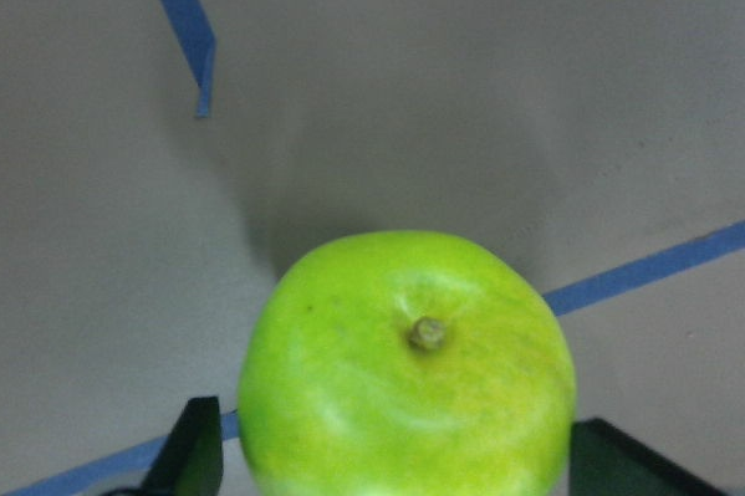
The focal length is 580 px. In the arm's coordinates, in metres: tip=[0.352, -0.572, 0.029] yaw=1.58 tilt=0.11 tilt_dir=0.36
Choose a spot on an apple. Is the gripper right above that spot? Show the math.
Apple: pixel (409, 368)
Spot straight below the gripper: (392, 405)
Error right in the picture ≈ 0.002 m
Error up in the picture ≈ 0.024 m
Picture right, in the arm's axes = (cos(yaw), sin(yaw)) = (cos(1.58), sin(1.58)) = (-0.009, 1.000)
Picture up, in the arm's axes = (-sin(yaw), cos(yaw)) = (-1.000, -0.009)
Move = error right * picture right + error up * picture up = 0.002 * (-0.009, 1.000) + 0.024 * (-1.000, -0.009) = (-0.024, 0.002) m
New position = tip + move = (0.352, -0.572) + (-0.024, 0.002) = (0.328, -0.570) m
Length of the move = sqrt((-0.024)^2 + 0.002^2) = 0.024 m
Lined up (within 0.02 m)? 0.024 >= 0.02, so no
